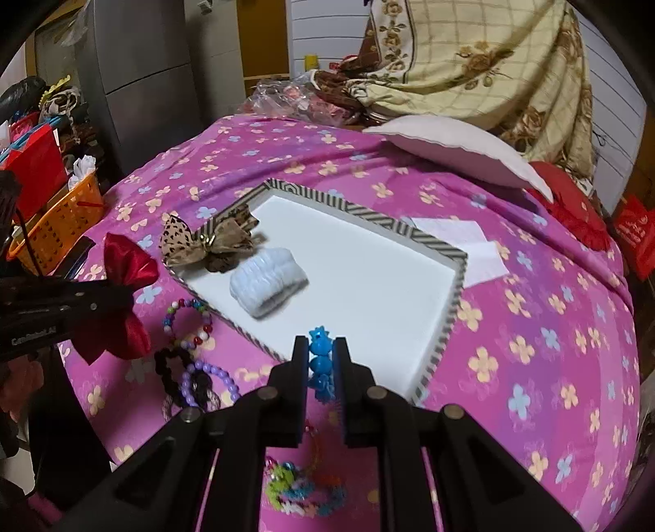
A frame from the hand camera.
What's the range from the camera to the pale blue ribbed scrunchie (millimetres)? Digits only.
248
How wide does the pale blue ribbed scrunchie measure (millimetres)? Digits only.
75
Q: distance between the pale blue ribbed scrunchie @ (268, 282) and the tray @ (446, 311) (millimetres)? Digits only.
198
